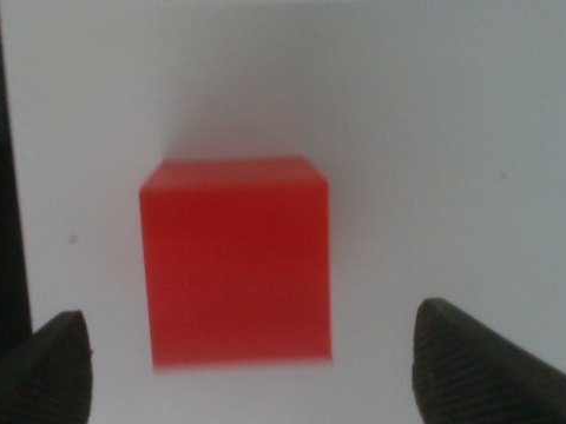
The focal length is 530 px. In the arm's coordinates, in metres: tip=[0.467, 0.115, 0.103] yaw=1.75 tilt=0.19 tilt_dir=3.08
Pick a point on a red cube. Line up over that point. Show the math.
Red cube: pixel (236, 262)
Going straight down, the gripper lands at: (249, 312)
Gap right in the picture ≈ -0.003 m
Gap up in the picture ≈ 0.014 m
Picture right, in the arm's axes = (cos(yaw), sin(yaw)) = (cos(1.75), sin(1.75)) = (-0.178, 0.984)
Picture up, in the arm's axes = (-sin(yaw), cos(yaw)) = (-0.984, -0.178)
Move = gap right * picture right + gap up * picture up = -0.003 * (-0.178, 0.984) + 0.014 * (-0.984, -0.178) = (-0.013, -0.005) m
Goal = tip + move = (0.467, 0.115) + (-0.013, -0.005) = (0.454, 0.110) m
Length of the move = sqrt((-0.013)^2 + (-0.005)^2) = 0.014 m
Lined up to begin with (within 0.02 m)? 0.014 < 0.02, so yes
